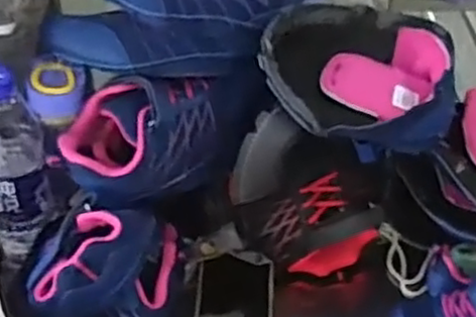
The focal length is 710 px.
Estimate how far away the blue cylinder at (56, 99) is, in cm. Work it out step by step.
Edge pixels: (56, 61), (56, 128)
True size ≈ 6.4 cm
Apparent size = 128 - 61 = 67 px
Distance = focal length * true size / apparent size = 710 * 6.4 / 67 = 67.8 cm
